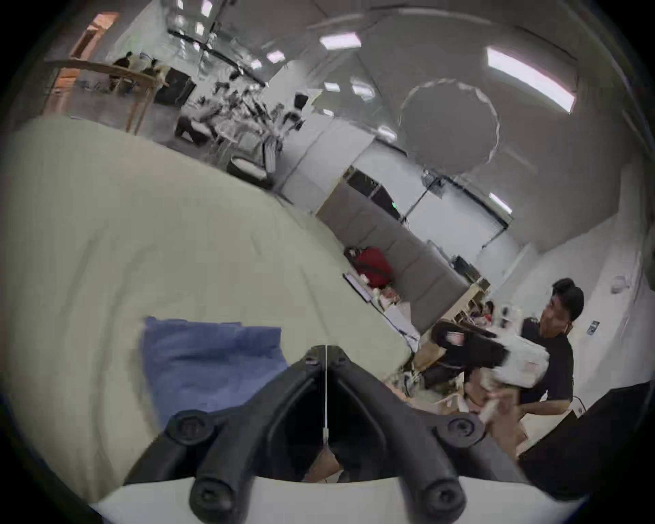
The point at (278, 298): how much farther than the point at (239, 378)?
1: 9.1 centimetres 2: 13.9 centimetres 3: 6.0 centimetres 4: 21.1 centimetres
4
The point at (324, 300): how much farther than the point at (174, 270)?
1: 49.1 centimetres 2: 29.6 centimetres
2
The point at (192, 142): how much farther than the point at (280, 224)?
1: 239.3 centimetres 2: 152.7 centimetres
2
